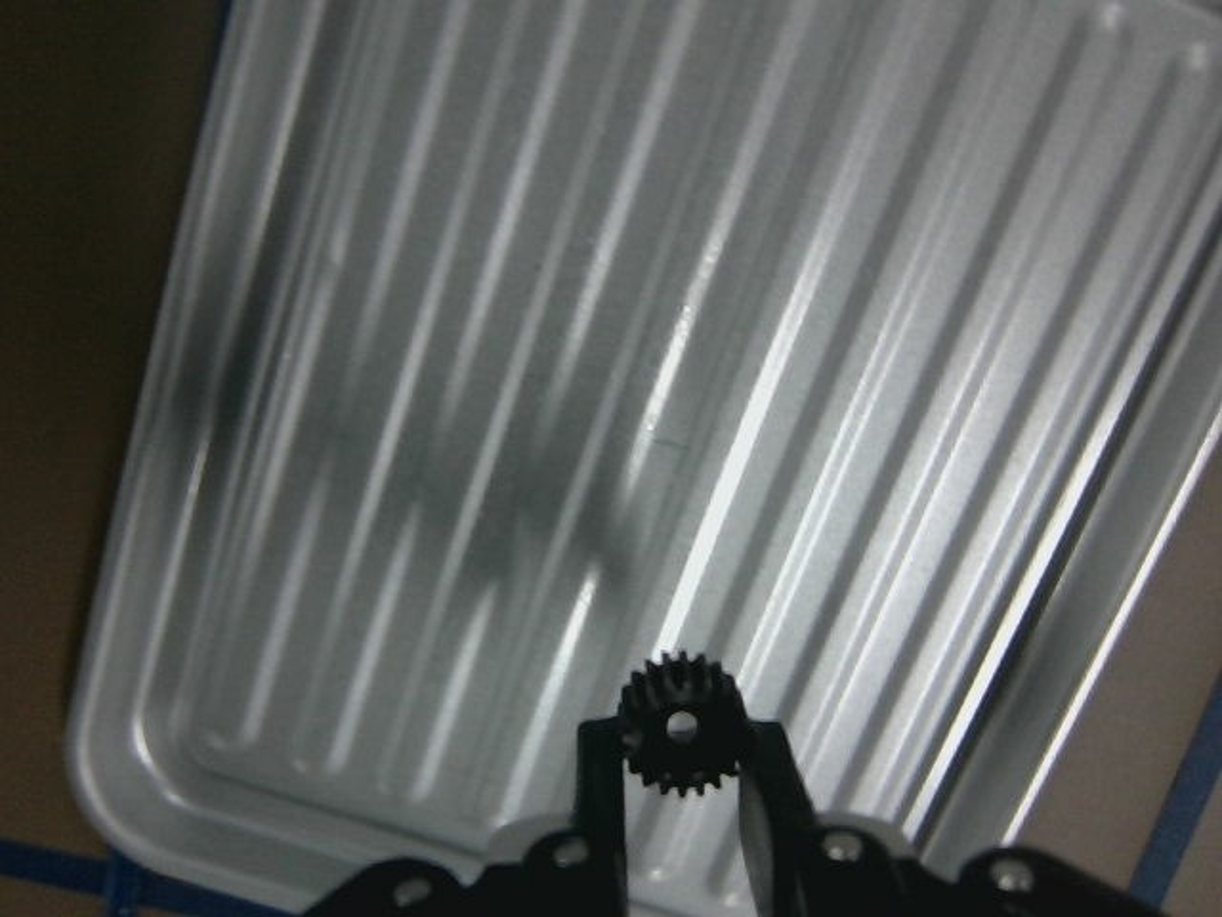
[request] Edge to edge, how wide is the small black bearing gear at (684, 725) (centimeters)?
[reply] 2.1 cm.
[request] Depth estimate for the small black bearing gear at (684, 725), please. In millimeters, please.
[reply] 150 mm.
